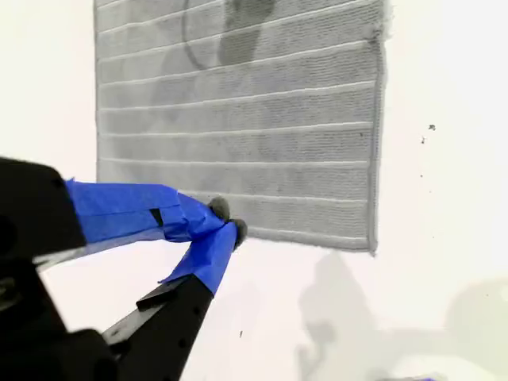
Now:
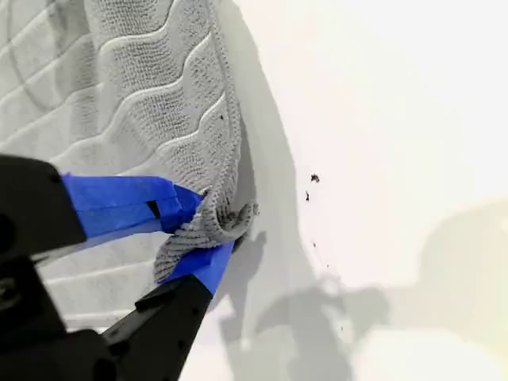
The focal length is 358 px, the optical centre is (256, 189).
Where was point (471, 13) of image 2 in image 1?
out of view
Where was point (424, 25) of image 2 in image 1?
out of view
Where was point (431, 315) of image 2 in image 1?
out of view
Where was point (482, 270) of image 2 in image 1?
out of view
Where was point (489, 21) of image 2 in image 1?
out of view
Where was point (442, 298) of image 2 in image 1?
out of view
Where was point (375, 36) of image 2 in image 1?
out of view
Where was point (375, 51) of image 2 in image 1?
out of view
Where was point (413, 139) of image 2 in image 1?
out of view
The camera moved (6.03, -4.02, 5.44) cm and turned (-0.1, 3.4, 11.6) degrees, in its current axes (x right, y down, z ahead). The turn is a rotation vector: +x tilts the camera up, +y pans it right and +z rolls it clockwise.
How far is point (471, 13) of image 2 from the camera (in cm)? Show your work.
Same point in image 1: out of view, so can't triangulate
Depth ≈ 11.9 cm
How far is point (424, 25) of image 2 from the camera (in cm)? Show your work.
Same point in image 1: out of view, so can't triangulate
Depth ≈ 12.6 cm
